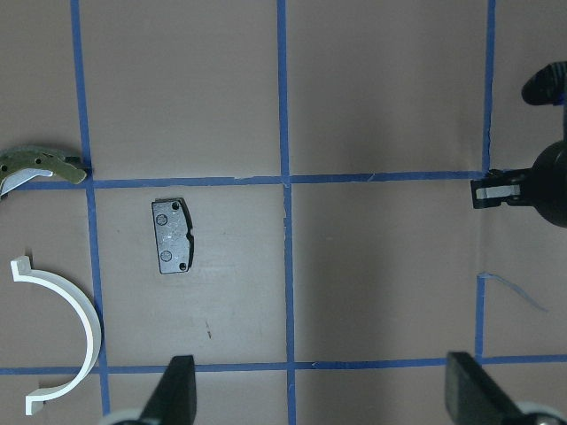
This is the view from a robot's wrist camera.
estimated 3D distance, the surface at [227, 387] to the surface at [90, 112] (millimetres)	381
estimated depth of the surface at [90, 112] (millimetres)	490
viewer distance to the surface at [351, 150] (millimetres)	495
the surface at [101, 368] depth (from camera) (millimetres)	527
distance from camera to the surface at [227, 387] (millimetres)	531
